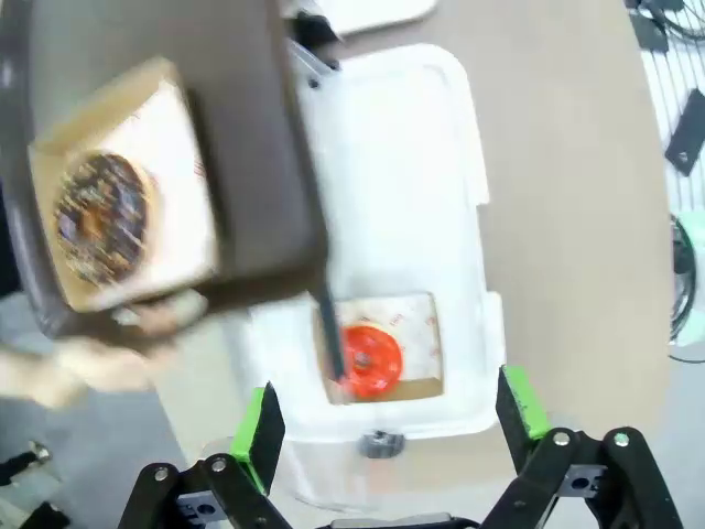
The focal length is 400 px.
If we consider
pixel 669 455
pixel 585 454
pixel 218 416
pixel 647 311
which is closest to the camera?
pixel 585 454

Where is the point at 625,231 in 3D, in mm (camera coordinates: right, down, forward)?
(326, -45, 397)

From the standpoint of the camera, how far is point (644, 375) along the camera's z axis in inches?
16.81

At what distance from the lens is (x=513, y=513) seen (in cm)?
6.6

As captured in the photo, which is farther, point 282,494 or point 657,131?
point 282,494

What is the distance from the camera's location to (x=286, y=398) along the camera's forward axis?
50.9 centimetres

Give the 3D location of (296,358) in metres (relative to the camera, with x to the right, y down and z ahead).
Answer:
(-0.069, 0.112, 0.496)

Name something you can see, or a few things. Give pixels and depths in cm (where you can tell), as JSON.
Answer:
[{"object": "red donut", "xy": [369, 357], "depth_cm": 44.7}, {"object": "dark tray", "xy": [243, 132]}]

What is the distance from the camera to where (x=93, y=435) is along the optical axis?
1961mm

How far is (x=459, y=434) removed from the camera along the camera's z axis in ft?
1.60

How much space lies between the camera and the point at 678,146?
0.46 m

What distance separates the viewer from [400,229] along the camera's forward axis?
0.44 m

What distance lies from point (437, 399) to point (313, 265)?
296 millimetres

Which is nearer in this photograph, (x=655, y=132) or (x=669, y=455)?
(x=655, y=132)

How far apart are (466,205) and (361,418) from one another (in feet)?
0.93

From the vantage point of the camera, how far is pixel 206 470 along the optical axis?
0.09 m

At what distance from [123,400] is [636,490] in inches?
88.55

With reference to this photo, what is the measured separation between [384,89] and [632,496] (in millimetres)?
422
